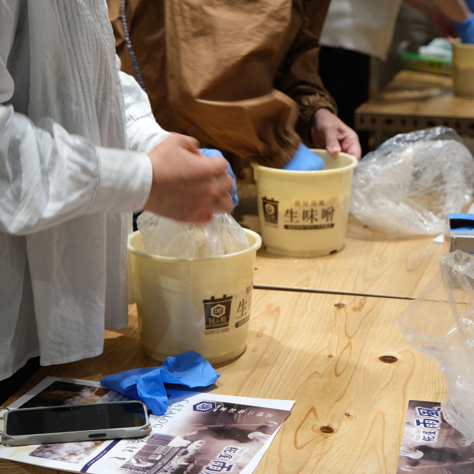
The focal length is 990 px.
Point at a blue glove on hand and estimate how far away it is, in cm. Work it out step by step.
Location: (229, 171)
Opposite edges: (209, 148), (238, 203)
Span in pixels = √((238 - 209)² + (203 - 148)²) = 62 px
Physical span ≈ 9.4 cm
Depth = focal length · physical span / span in pixels = 990 · 9.4 / 62 = 150.1 cm
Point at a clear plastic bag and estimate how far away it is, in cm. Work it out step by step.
Location: (191, 236)
Opposite edges: (140, 233), (247, 240)
Span in pixels = √((247 - 140)² + (240 - 233)²) = 107 px
Physical span ≈ 15.2 cm
Depth = focal length · physical span / span in pixels = 990 · 15.2 / 107 = 140.6 cm
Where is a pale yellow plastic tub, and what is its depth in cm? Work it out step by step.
Location: (193, 301)
Opposite edges: (134, 295), (249, 306)
Span in pixels = √((249 - 134)² + (306 - 295)²) = 116 px
Physical span ≈ 16.4 cm
Depth = focal length · physical span / span in pixels = 990 · 16.4 / 116 = 140.0 cm
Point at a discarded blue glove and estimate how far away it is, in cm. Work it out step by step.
Location: (161, 375)
Opposite edges: (104, 386), (213, 369)
Span in pixels = √((213 - 104)² + (386 - 369)²) = 110 px
Physical span ≈ 15.0 cm
Depth = focal length · physical span / span in pixels = 990 · 15.0 / 110 = 135.0 cm
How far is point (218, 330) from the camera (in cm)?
141.8
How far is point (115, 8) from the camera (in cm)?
180.8
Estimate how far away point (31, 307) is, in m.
1.35
